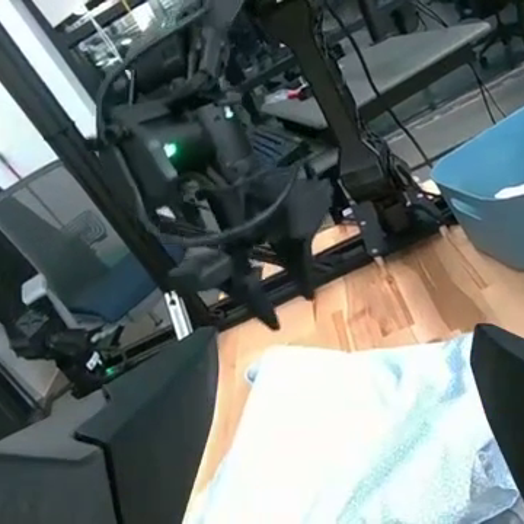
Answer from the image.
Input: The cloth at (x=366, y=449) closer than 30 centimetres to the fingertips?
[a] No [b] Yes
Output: [a]
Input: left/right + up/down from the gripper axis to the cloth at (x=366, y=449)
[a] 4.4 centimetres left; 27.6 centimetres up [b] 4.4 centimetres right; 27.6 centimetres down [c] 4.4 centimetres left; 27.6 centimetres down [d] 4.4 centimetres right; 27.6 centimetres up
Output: [b]
